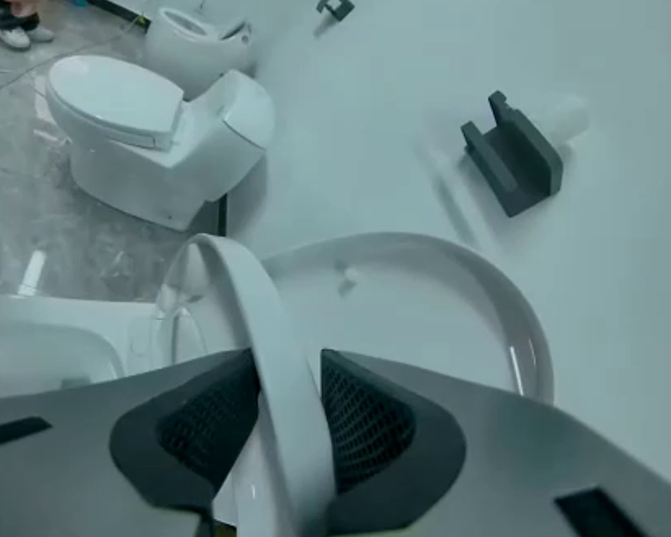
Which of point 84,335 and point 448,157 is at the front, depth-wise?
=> point 84,335
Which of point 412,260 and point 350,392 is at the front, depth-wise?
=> point 350,392
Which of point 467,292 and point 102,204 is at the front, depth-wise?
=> point 467,292
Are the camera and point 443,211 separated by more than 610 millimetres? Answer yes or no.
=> no
